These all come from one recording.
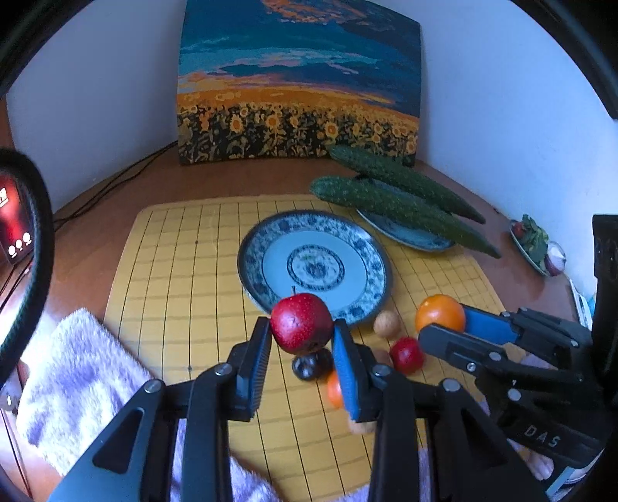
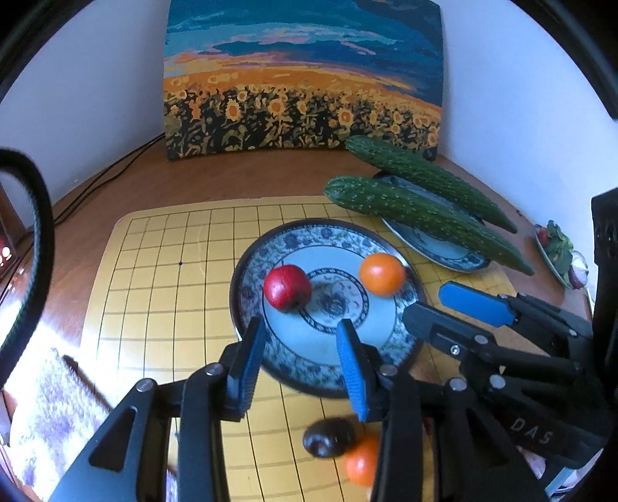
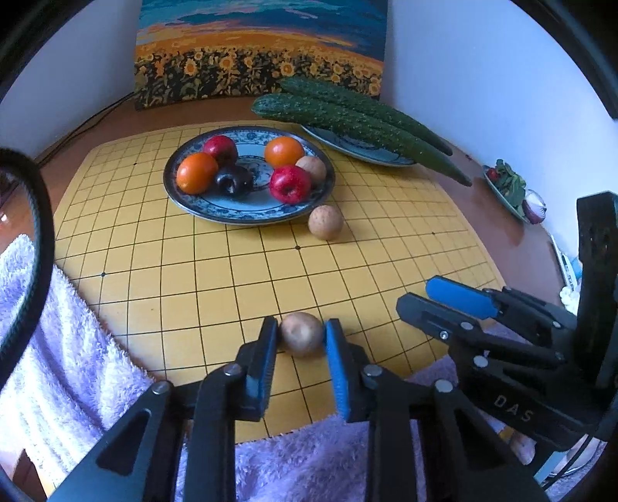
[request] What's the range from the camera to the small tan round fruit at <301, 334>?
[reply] 11.0 cm, roughly.
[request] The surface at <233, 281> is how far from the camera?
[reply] Roughly 14.1 cm.
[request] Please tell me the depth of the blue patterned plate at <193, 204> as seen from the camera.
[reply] Estimated at 15.6 cm.
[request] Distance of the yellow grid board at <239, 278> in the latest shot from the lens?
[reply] Approximately 14.3 cm.
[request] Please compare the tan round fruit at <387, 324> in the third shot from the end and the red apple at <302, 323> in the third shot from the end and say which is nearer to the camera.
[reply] I'd say the red apple.
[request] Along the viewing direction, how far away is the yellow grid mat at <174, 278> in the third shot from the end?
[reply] It's about 20.3 cm away.
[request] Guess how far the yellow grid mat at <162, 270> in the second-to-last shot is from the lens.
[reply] Approximately 17.6 cm.
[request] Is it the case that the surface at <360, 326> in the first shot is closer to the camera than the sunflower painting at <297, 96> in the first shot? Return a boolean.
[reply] true
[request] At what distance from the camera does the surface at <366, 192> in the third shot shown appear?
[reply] That's 21.8 cm.
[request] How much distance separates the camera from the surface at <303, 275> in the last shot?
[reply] That's 15.3 cm.
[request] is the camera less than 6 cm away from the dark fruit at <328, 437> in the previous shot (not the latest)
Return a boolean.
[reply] false
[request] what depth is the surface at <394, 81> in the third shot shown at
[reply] The camera is 41.3 cm from the surface at <394, 81> in the third shot shown.
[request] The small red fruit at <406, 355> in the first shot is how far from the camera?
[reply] I'd estimate 15.5 cm.
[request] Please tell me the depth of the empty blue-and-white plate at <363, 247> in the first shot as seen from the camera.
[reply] About 25.1 cm.
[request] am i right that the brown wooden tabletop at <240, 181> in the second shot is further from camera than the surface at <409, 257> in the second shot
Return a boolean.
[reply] true
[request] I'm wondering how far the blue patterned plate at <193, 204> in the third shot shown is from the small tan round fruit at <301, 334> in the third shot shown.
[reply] approx 11.8 cm
